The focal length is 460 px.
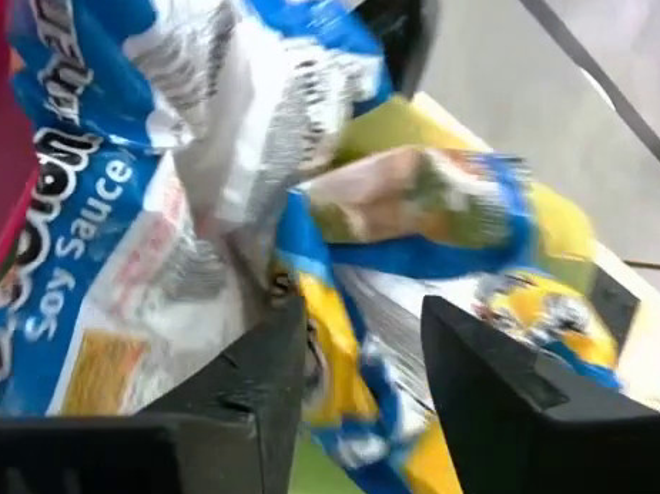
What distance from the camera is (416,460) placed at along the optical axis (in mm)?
150

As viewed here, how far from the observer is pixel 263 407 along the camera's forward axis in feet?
0.199

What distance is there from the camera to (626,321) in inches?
12.01

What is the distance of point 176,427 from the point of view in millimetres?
35

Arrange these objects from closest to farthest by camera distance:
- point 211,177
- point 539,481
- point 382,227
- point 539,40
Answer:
point 539,481 → point 211,177 → point 382,227 → point 539,40

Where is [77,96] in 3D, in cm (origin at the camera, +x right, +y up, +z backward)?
(-5.2, 3.1, -9.4)

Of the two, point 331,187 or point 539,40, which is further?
point 539,40

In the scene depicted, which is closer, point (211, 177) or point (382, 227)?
point (211, 177)

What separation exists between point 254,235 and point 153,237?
31 mm

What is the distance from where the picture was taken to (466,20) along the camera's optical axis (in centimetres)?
132.9

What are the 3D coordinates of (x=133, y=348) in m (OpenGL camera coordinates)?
(-0.044, -0.022, -0.103)

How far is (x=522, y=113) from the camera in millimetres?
1420

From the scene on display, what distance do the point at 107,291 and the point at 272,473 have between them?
0.179 ft

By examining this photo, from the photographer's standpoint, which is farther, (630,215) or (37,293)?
(630,215)

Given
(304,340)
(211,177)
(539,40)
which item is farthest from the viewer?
(539,40)

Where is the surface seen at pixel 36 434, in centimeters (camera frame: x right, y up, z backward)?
(-2.2, -1.4, -3.4)

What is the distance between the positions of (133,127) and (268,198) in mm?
39

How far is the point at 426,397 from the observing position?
0.505 ft

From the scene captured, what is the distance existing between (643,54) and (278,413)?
6.967 ft

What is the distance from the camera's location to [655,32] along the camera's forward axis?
1.714 meters

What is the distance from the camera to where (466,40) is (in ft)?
4.358

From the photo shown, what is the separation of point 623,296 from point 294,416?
0.980ft

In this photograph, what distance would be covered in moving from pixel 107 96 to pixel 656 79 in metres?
2.149
